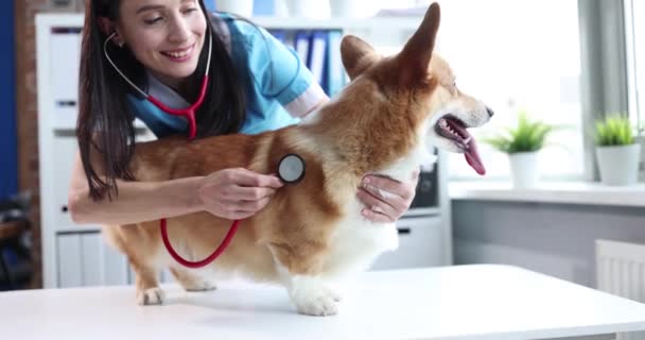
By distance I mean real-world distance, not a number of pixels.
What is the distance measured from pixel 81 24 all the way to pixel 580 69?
6.40 ft

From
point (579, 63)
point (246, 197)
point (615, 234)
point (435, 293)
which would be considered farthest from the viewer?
point (579, 63)

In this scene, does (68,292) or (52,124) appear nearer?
(68,292)

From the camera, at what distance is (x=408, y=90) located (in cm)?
94

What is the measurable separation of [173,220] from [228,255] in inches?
5.1

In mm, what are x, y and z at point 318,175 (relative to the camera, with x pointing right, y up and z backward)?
(-6, -9, -939)

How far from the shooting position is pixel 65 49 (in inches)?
93.0

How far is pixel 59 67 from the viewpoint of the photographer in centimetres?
237

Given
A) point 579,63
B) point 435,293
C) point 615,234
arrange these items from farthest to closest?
point 579,63 > point 615,234 > point 435,293

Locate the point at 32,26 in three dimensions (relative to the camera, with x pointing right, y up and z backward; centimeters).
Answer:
(-148, 73, -305)

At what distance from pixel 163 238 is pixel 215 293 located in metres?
0.21

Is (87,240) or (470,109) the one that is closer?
(470,109)

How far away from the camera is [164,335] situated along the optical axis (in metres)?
0.86

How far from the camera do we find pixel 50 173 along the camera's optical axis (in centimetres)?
236

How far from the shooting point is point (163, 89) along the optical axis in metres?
1.20

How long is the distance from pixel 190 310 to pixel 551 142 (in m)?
1.68

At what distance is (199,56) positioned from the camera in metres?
1.20

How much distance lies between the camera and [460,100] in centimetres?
99

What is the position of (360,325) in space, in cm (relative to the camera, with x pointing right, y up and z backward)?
(6, -23, -88)

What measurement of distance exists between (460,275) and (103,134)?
80cm

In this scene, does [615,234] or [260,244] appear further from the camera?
[615,234]

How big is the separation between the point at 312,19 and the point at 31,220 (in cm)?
174

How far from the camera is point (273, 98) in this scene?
140 cm
